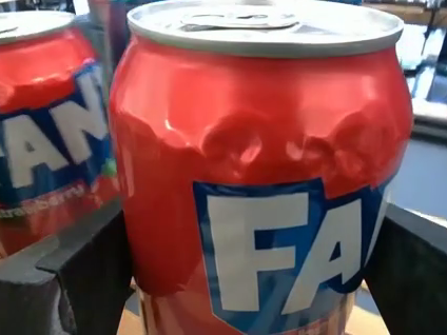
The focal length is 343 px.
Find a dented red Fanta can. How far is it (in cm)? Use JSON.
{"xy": [257, 156], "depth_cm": 5.9}
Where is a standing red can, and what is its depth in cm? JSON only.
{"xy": [3, 123], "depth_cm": 11.3}
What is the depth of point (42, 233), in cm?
13.7
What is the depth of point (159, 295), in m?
0.08
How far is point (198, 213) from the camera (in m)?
0.07
